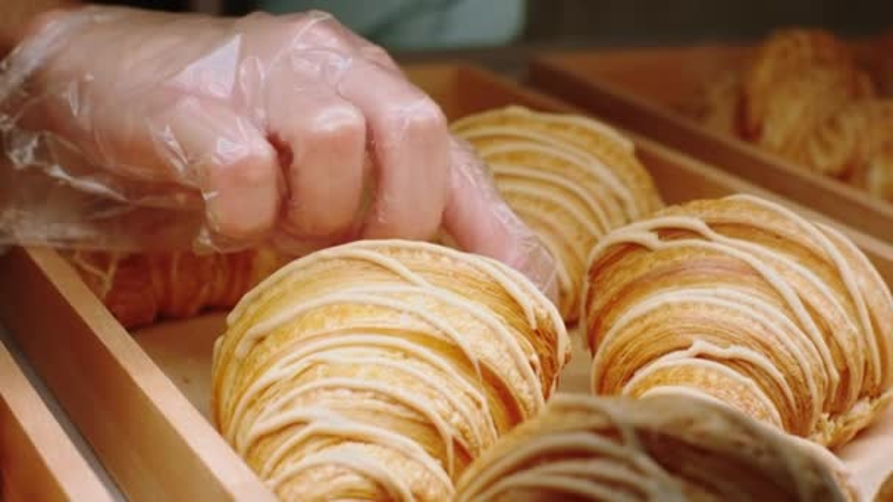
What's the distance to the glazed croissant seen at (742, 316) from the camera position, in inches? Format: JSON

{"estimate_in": 22.1}

